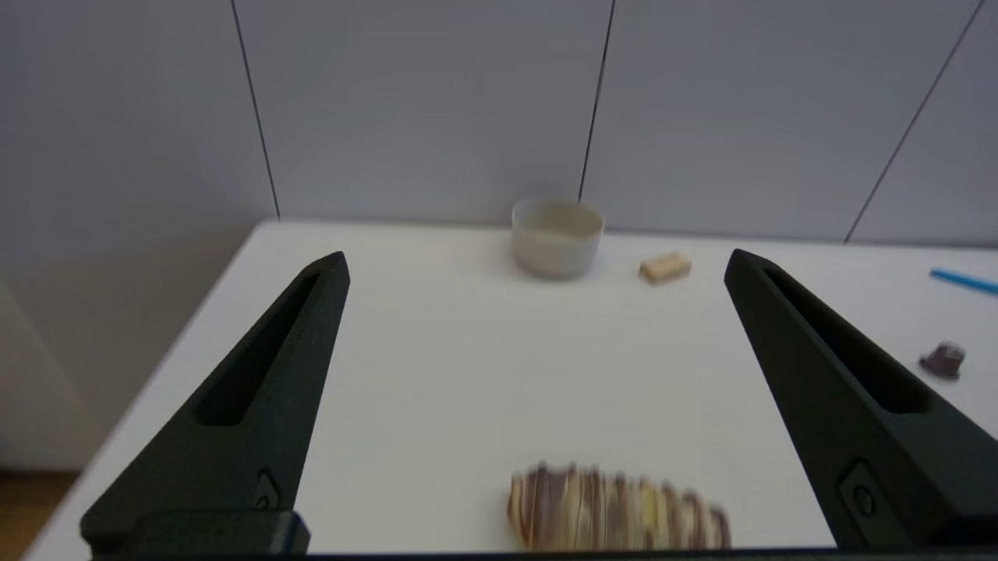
the white bowl grasp width - 10.0 cm
